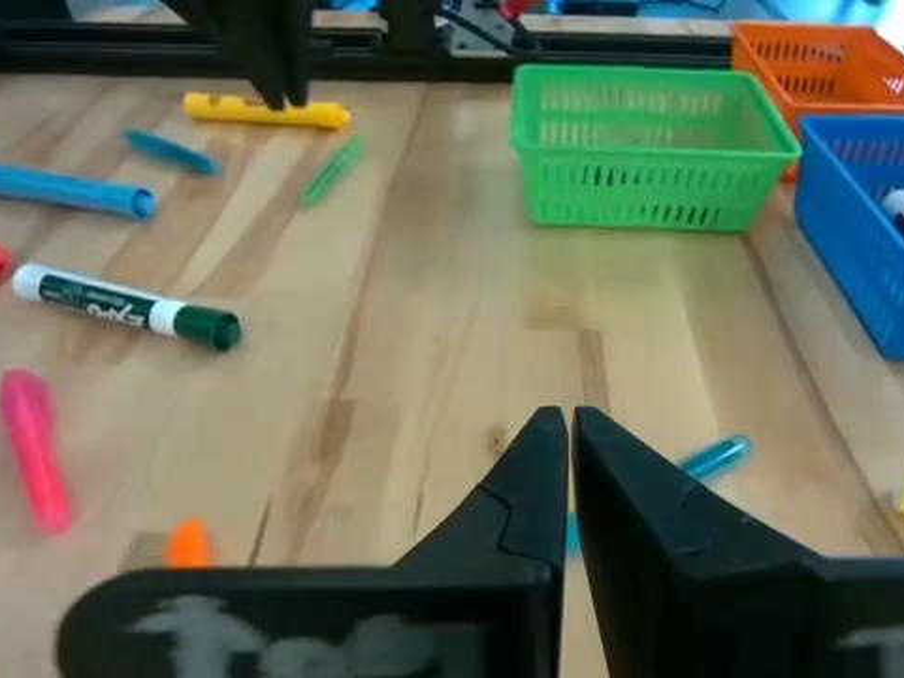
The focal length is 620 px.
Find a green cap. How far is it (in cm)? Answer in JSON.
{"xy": [208, 326], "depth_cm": 27.3}
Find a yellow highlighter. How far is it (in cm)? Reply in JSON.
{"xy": [208, 106], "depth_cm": 44.7}
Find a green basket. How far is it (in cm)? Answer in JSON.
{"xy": [639, 170], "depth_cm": 32.4}
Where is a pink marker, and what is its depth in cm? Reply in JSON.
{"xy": [27, 413], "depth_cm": 24.1}
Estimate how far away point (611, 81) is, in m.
0.395
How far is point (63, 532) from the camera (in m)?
0.215
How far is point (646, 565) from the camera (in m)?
0.066
